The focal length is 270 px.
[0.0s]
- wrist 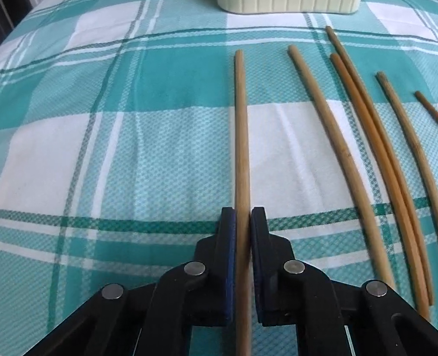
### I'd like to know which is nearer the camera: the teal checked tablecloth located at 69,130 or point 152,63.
the teal checked tablecloth located at 69,130

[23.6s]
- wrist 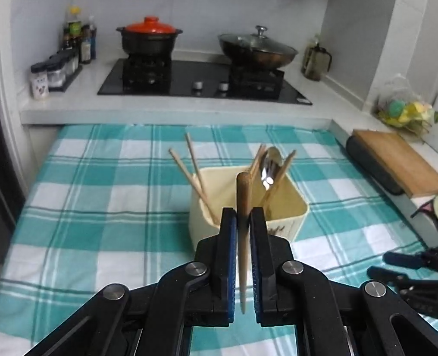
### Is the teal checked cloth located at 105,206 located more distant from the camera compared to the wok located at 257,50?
no

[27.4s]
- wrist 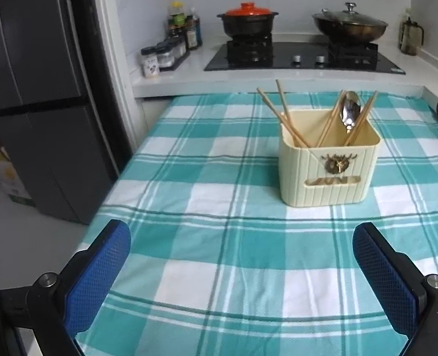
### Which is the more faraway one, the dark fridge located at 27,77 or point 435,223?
the dark fridge located at 27,77

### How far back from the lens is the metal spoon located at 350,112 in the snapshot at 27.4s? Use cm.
42.4 centimeters

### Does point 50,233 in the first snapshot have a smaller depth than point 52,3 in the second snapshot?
yes

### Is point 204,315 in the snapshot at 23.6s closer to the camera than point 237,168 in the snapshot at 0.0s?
yes

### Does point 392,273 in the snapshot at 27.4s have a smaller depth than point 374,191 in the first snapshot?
yes

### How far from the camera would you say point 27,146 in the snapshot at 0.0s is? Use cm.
16.1 centimeters

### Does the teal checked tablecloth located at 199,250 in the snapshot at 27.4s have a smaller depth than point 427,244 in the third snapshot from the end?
no

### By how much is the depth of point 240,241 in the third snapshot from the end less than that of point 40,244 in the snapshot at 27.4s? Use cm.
121.6 centimeters

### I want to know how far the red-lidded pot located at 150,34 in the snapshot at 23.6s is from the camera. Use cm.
76.6 centimeters

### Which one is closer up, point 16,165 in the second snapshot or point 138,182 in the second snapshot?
point 138,182 in the second snapshot

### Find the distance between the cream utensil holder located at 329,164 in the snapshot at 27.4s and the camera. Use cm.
37.3 centimeters

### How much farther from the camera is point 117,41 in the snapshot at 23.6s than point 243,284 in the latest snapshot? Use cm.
69.6 centimeters

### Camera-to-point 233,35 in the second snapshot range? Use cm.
93.1 centimeters

